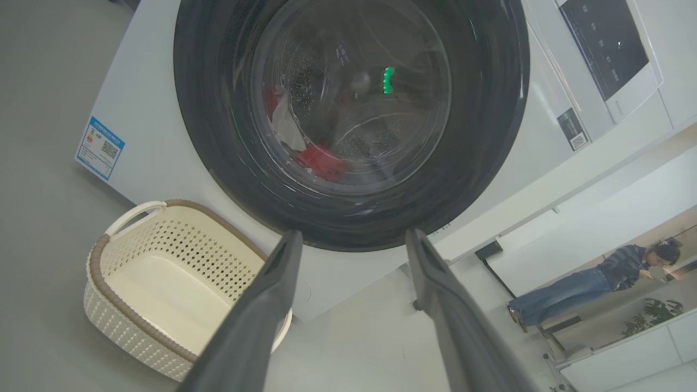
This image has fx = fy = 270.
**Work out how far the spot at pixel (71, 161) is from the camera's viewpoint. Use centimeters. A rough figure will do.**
44 centimeters

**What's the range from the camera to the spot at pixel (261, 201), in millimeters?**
429 millimeters

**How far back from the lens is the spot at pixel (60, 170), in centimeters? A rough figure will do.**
42 centimeters

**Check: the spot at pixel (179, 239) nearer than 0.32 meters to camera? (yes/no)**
no

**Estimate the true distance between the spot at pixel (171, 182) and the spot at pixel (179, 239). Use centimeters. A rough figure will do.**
11 centimeters

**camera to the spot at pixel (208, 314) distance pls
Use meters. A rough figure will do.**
0.48 meters

